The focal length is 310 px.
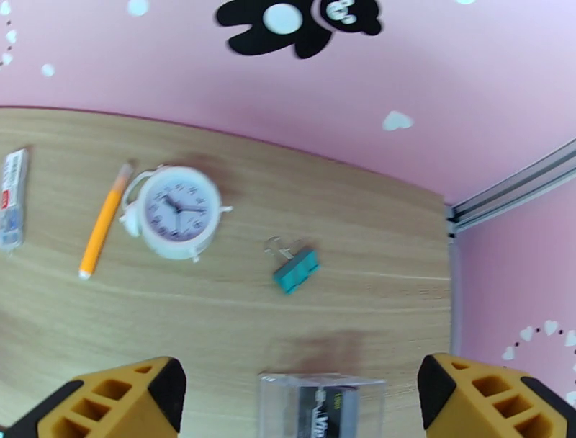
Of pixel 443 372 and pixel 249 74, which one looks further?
pixel 249 74

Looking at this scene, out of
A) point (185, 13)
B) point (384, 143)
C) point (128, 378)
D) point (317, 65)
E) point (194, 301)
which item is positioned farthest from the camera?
point (384, 143)

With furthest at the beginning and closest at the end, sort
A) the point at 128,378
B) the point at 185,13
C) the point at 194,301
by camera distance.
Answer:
the point at 194,301 → the point at 185,13 → the point at 128,378

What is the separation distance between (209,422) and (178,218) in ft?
0.707

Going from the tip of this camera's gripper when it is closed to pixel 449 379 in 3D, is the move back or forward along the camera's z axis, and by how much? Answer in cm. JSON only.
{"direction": "back", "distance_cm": 2.0}

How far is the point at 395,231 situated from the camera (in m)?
0.410

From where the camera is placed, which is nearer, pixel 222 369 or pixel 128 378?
pixel 128 378

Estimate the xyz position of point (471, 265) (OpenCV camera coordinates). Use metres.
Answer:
(0.306, 0.069, 0.468)

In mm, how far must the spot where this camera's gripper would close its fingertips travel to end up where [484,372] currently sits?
58

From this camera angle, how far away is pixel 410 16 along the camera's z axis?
0.193 m

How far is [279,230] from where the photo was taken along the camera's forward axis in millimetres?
350

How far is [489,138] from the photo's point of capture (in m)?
0.319

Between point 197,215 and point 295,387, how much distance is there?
210 mm

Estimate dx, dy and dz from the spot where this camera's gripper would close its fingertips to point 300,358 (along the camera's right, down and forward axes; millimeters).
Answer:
(1, 96, 222)

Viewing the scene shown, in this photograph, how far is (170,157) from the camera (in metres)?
0.329

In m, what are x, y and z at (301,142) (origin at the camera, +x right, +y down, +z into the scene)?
(0.004, -0.107, 0.380)

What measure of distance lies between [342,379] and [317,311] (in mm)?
84

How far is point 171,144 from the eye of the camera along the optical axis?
1.095 ft

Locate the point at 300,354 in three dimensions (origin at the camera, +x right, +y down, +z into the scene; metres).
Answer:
(0.003, 0.140, 0.313)

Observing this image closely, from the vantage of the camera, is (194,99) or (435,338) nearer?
(194,99)

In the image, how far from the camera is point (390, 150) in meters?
0.377

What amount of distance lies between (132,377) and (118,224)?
265 millimetres

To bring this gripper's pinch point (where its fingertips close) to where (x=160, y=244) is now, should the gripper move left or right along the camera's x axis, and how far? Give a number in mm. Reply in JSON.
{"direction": "left", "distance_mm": 131}

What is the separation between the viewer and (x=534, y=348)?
0.994 feet

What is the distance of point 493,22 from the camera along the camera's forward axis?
0.171 m

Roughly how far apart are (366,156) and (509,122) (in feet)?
0.673

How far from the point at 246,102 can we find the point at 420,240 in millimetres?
306
